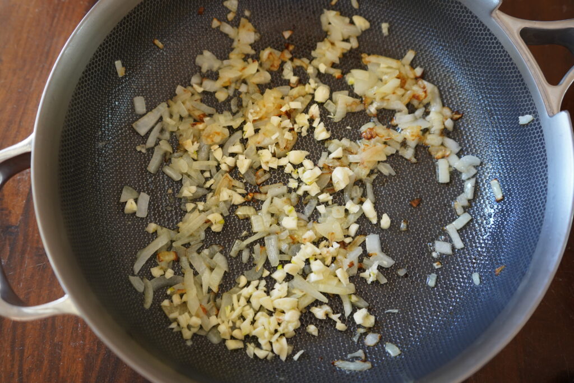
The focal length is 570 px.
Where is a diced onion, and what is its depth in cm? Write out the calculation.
Position in the image: (149, 250)
Edges: (134, 272), (167, 234)
Size in pixels = √((167 − 134)² + (272 − 234)²) = 50 px
Real size ≈ 2.8 cm
Depth = focal length × real size / size in pixels = 570 × 2.8 / 50 = 31.9 cm
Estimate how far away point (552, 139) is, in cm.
29.4
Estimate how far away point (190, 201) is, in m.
0.319
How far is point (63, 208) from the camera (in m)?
0.289
